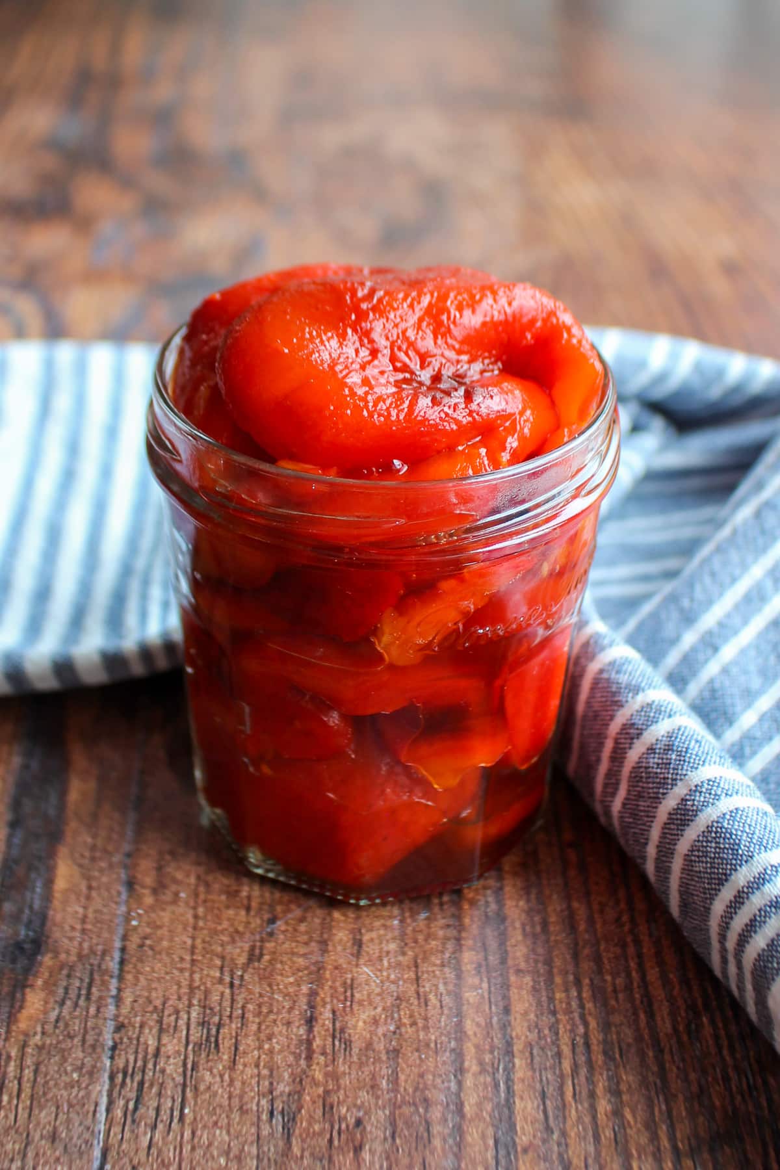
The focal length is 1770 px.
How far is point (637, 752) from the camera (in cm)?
35.2
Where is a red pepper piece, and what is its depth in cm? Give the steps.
Pixel: (400, 365)
Endpoints: (221, 379), (593, 351)
Span in pixels = √((593 − 221)² + (379 − 351)²) = 373 px
True span ≈ 6.6 cm
Distance from the camera = focal length × true span / span in pixels = 1770 × 6.6 / 373 = 31.3 cm
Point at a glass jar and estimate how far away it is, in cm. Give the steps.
Pixel: (377, 653)
Endpoints: (372, 480), (381, 896)
Span in pixels = √((381 − 372)² + (896 − 480)²) = 416 px
True span ≈ 7.7 cm
Distance from the camera = focal length × true span / span in pixels = 1770 × 7.7 / 416 = 32.8 cm
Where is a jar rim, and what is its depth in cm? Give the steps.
Pixel: (384, 485)
Endpoints: (156, 403), (584, 450)
Span in pixels = √((584 − 156)² + (450 − 403)²) = 431 px
True span ≈ 7.6 cm
Distance from the camera = focal length × true span / span in pixels = 1770 × 7.6 / 431 = 31.2 cm
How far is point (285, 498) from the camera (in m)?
0.30
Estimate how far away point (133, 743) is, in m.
0.39
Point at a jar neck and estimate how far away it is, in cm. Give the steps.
Pixel: (379, 502)
Endpoints: (155, 474), (597, 502)
Span in pixels = √((597 − 155)² + (502 − 474)²) = 443 px
True span ≈ 7.7 cm
Distance from the camera = focal length × true span / span in pixels = 1770 × 7.7 / 443 = 30.8 cm
